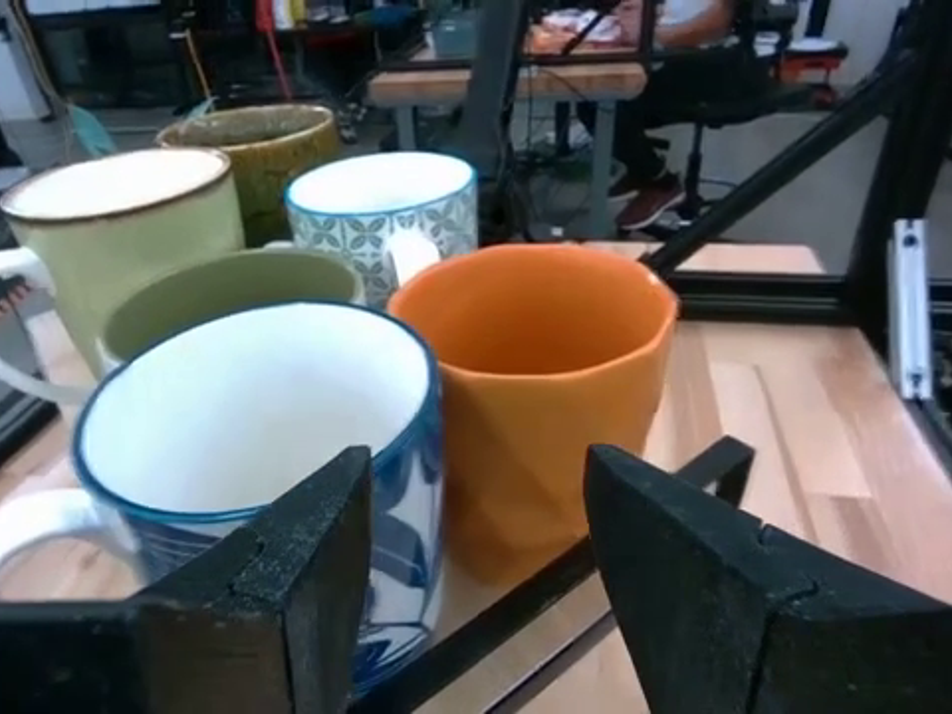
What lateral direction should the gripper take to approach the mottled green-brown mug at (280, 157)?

Left

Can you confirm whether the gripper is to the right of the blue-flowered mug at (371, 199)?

Yep

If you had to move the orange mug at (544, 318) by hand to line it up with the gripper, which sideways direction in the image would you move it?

Left

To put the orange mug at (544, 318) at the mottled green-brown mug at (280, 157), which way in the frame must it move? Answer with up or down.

Up

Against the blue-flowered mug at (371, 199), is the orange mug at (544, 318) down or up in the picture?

Down

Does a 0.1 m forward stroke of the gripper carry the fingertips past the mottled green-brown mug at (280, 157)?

Nope

